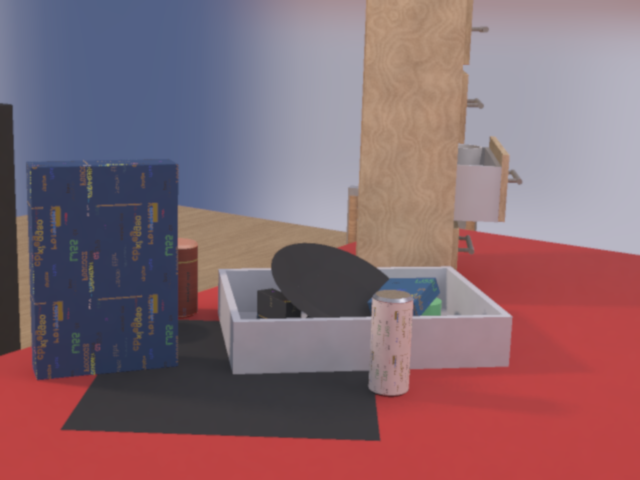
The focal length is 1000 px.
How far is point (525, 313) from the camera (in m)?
1.719
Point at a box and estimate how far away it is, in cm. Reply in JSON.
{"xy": [102, 266], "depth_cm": 132.9}
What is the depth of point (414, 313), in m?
1.462
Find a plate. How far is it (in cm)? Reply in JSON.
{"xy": [326, 280], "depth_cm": 154.8}
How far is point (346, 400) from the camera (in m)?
1.293
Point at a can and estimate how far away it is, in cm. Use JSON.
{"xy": [390, 343], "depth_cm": 128.9}
